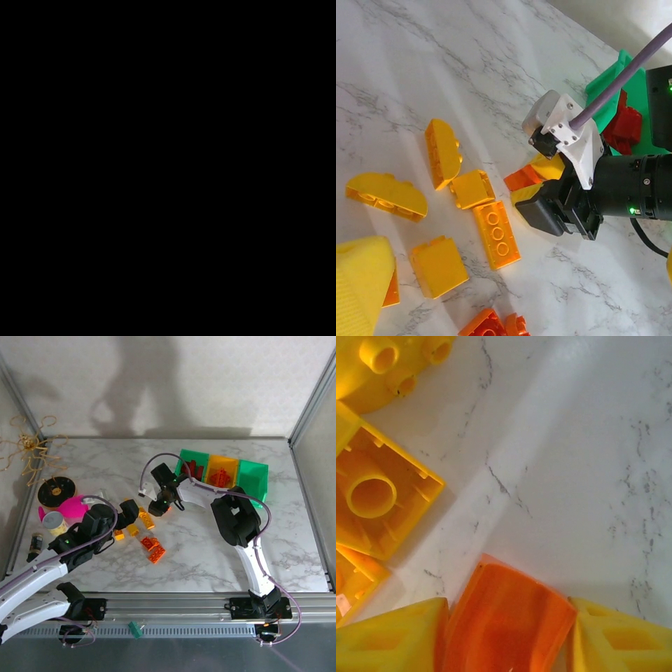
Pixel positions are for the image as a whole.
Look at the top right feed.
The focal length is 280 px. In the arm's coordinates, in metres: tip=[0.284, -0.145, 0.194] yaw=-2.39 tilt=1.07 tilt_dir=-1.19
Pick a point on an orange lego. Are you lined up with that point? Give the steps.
Orange lego: pixel (527, 176)
Where the gripper would land if lowered vertically: (420, 274)
Error right in the picture ~ 0.103 m
Error up in the picture ~ 0.112 m
Picture right, in the arm's axes = (cos(yaw), sin(yaw)) = (cos(-2.39), sin(-2.39)) = (-0.731, -0.683)
Picture up, in the arm's axes = (-sin(yaw), cos(yaw)) = (0.683, -0.731)
Move = error right * picture right + error up * picture up = 0.103 * (-0.731, -0.683) + 0.112 * (0.683, -0.731) = (0.001, -0.152) m
New position = tip + move = (0.284, -0.145) + (0.001, -0.152) = (0.285, -0.297) m
Length of the move = sqrt(0.001**2 + (-0.152)**2) = 0.152 m
Lined up (within 0.02 m)? 0.152 >= 0.02, so no
